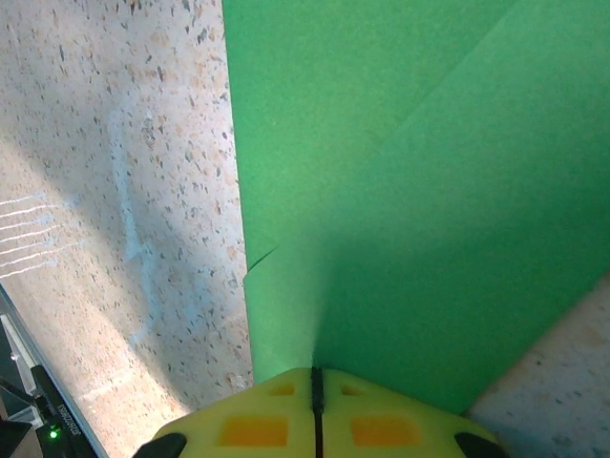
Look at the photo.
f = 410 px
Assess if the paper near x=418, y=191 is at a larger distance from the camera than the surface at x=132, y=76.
no
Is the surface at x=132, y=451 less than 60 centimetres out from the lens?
yes
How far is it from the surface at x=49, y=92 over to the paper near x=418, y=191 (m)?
~0.174 metres
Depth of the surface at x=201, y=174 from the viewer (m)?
~0.107 metres
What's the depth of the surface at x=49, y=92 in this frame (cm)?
~17.3 centimetres
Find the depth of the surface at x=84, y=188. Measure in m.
~0.177 metres
